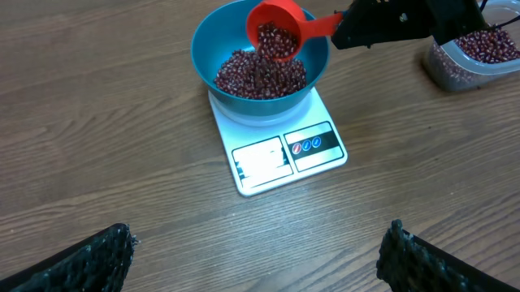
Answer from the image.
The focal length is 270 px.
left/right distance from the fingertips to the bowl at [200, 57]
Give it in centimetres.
7.7 centimetres left.

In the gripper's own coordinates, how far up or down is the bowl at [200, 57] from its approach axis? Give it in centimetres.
2.7 centimetres up.

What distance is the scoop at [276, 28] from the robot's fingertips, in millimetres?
242 millimetres.

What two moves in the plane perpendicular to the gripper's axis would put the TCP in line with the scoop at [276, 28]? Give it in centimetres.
1.6 centimetres right and 6.2 centimetres up.

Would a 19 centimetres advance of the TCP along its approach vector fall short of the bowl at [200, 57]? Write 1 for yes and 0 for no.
1

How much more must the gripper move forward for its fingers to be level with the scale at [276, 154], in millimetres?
237 millimetres.

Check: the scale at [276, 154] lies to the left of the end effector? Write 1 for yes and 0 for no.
0

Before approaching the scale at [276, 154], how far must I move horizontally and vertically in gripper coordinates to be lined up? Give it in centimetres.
2.0 centimetres right and 9.0 centimetres down.

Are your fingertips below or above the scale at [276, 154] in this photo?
Below.

